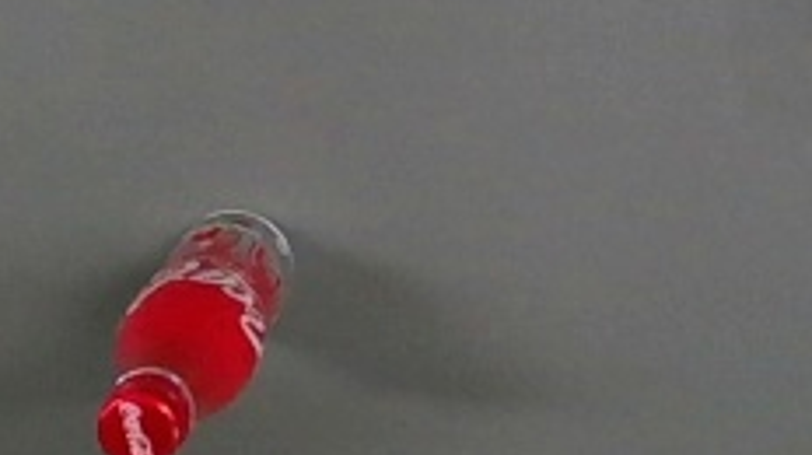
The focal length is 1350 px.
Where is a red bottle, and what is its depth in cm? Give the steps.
Pixel: (190, 341)
Edges: (124, 315), (254, 367)
Size in the image = sqrt((254 - 124)^2 + (367 - 315)^2) = 140 px
True size ≈ 5.1 cm
Distance = focal length * true size / size in the image = 1350 * 5.1 / 140 = 49.2 cm
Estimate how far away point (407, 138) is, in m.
0.606
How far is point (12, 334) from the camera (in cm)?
62.0
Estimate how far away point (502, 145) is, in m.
0.606
